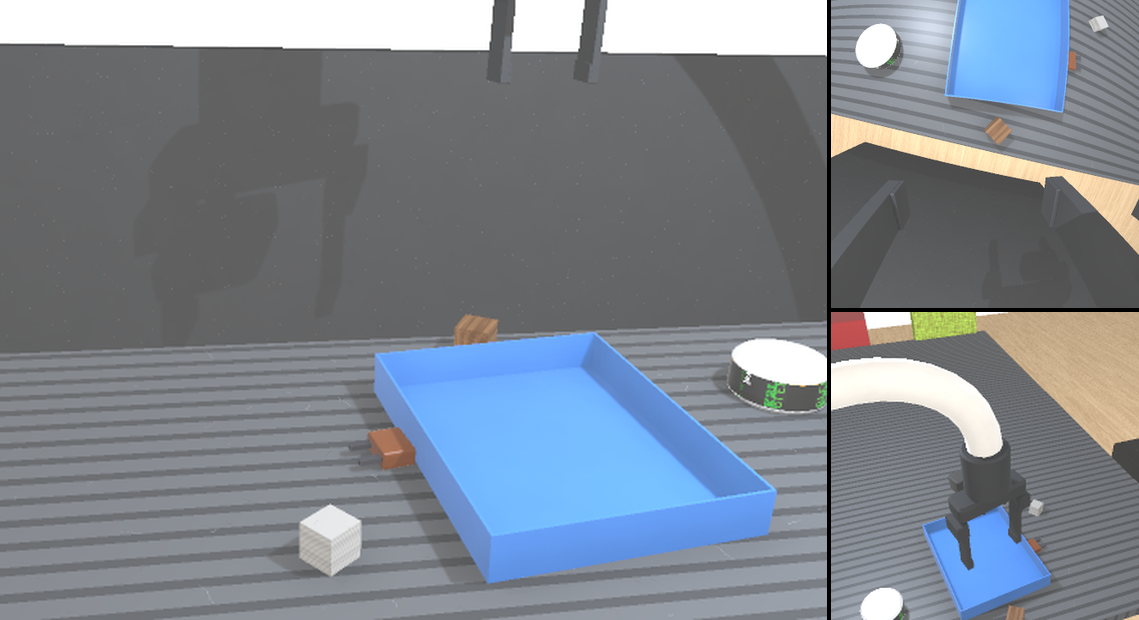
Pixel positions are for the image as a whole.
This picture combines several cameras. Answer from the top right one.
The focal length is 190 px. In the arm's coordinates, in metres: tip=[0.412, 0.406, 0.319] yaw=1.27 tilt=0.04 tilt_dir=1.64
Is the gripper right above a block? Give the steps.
Block: pixel (998, 129)
Spot straight below the gripper: (969, 130)
Gap right in the picture ≈ 0.048 m
Gap up in the picture ≈ 0.005 m
Picture right, in the arm's axes = (cos(yaw), sin(yaw)) = (cos(1.27), sin(1.27)) = (0.296, 0.955)
Picture up, in the arm's axes = (-sin(yaw), cos(yaw)) = (-0.955, 0.296)
Move = gap right × picture right + gap up × picture up = 0.048 × (0.296, 0.955) + 0.005 × (-0.955, 0.296) = (0.009, 0.047) m
Goal = tip + move = (0.412, 0.406) + (0.009, 0.047) = (0.421, 0.453) m
Length of the move = √(0.009² + 0.047²) = 0.048 m
Lined up (within 0.02 m)? 0.048 ≥ 0.02, so no
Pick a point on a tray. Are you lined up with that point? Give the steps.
Tray: pixel (1010, 39)
Spot straight below the gripper: (969, 130)
Gap right in the picture ≈ 0.079 m
Gap up in the picture ≈ 0.169 m
Picture right, in the arm's axes = (cos(yaw), sin(yaw)) = (cos(1.27), sin(1.27)) = (0.296, 0.955)
Picture up, in the arm's axes = (-sin(yaw), cos(yaw)) = (-0.955, 0.296)
Move = gap right × picture right + gap up × picture up = 0.079 × (0.296, 0.955) + 0.169 × (-0.955, 0.296) = (-0.138, 0.125) m
Goal = tip + move = (0.412, 0.406) + (-0.138, 0.125) = (0.274, 0.531) m
Length of the move = √((-0.138)² + 0.125²) = 0.186 m
Lined up (within 0.02 m)? 0.186 ≥ 0.02, so no
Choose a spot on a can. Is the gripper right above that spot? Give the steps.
Can: pixel (878, 47)
Spot straight below the gripper: (969, 130)
Gap right in the picture ≈ -0.154 m
Gap up in the picture ≈ 0.160 m
Picture right, in the arm's axes = (cos(yaw), sin(yaw)) = (cos(1.27), sin(1.27)) = (0.296, 0.955)
Picture up, in the arm's axes = (-sin(yaw), cos(yaw)) = (-0.955, 0.296)
Move = gap right × picture right + gap up × picture up = -0.154 × (0.296, 0.955) + 0.160 × (-0.955, 0.296) = (-0.198, -0.100) m
Goal = tip + move = (0.412, 0.406) + (-0.198, -0.100) = (0.214, 0.306) m
Length of the move = √((-0.198)² + (-0.100)²) = 0.222 m
Lined up (within 0.02 m)? 0.222 ≥ 0.02, so no
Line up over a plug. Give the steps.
Plug: pixel (1072, 61)
Spot straight below the gripper: (969, 130)
Gap right in the picture ≈ 0.201 m
Gap up in the picture ≈ 0.135 m
Picture right, in the arm's axes = (cos(yaw), sin(yaw)) = (cos(1.27), sin(1.27)) = (0.296, 0.955)
Picture up, in the arm's axes = (-sin(yaw), cos(yaw)) = (-0.955, 0.296)
Move = gap right × picture right + gap up × picture up = 0.201 × (0.296, 0.955) + 0.135 × (-0.955, 0.296) = (-0.069, 0.232) m
Goal = tip + move = (0.412, 0.406) + (-0.069, 0.232) = (0.343, 0.638) m
Length of the move = √((-0.069)² + 0.232²) = 0.242 m
Lined up to begin with (within 0.02 m)? 0.242 ≥ 0.02, so no
